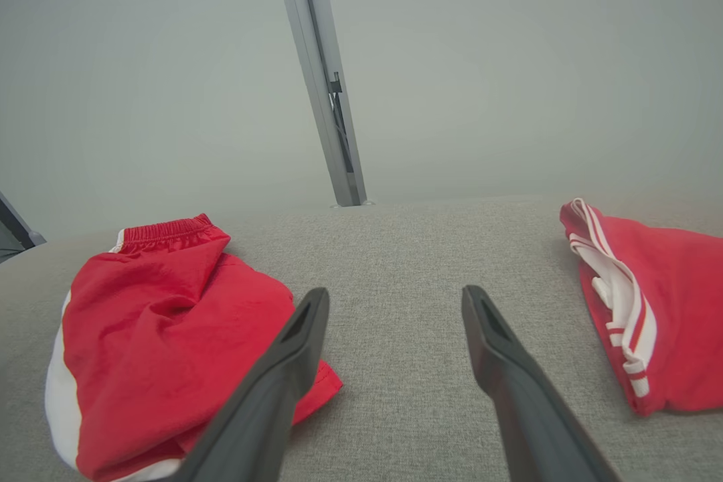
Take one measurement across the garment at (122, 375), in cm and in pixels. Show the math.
True span: about 20.8 cm
Edges: (62, 457), (228, 236)
Apparent span = sqrt((228 - 62)^2 + (457 - 236)^2) = 276 px
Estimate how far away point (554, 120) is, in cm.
60.5
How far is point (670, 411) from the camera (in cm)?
17.5
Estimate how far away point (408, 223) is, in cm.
38.6
